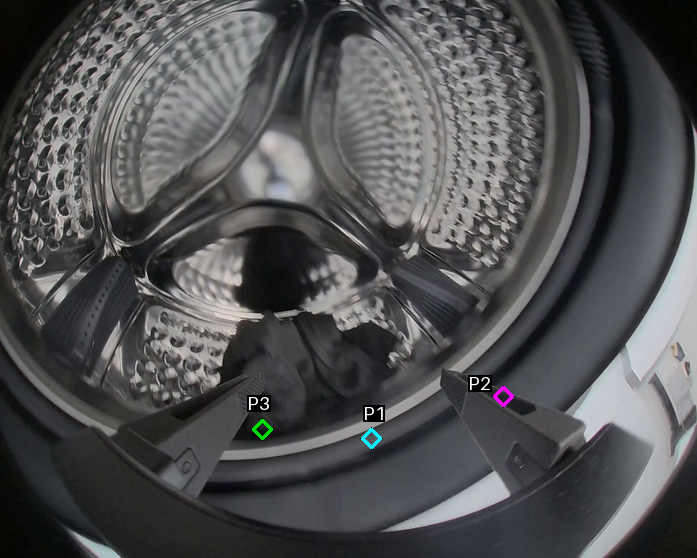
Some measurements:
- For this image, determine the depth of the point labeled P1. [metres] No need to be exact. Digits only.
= 0.11
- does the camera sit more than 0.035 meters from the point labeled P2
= Yes.
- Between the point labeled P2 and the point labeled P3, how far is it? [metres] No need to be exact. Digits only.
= 0.15
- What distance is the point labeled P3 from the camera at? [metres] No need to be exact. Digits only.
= 0.11
